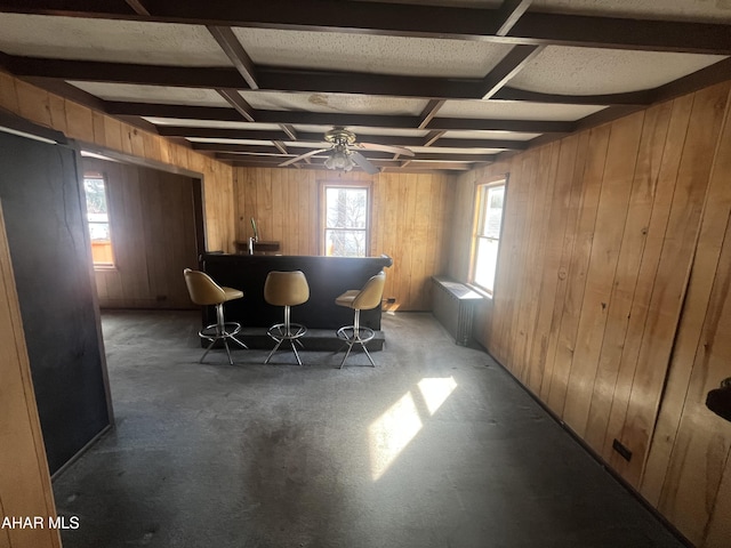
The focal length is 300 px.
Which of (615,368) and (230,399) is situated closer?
(615,368)

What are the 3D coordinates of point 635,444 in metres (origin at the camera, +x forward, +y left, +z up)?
(1.74, -1.55, -0.98)

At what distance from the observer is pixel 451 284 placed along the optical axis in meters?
4.53

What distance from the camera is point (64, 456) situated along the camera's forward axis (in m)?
1.83

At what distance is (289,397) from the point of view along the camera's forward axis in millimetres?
2613

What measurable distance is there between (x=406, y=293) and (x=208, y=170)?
136 inches

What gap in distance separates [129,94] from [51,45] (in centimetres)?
62

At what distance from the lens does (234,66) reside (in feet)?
4.83

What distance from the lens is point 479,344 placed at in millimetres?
3848

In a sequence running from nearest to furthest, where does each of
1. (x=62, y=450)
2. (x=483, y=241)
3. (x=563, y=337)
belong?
(x=62, y=450)
(x=563, y=337)
(x=483, y=241)

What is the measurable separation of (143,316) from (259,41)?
468cm

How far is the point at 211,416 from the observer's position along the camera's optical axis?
7.70 ft

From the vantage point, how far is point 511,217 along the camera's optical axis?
3156 mm

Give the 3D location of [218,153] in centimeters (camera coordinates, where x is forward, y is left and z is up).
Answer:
(387, 187, 154)

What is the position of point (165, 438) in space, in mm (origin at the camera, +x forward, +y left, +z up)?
(2098, 1386, -1142)

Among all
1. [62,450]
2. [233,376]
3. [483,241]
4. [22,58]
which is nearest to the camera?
[22,58]

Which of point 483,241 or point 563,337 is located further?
point 483,241

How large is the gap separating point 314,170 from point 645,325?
4.38 m

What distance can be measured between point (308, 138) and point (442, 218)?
281 cm

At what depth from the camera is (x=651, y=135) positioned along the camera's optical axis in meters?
1.69

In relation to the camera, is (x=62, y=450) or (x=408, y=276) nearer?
(x=62, y=450)

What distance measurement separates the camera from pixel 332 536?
4.87ft

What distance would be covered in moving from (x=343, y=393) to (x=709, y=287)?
2.42 meters
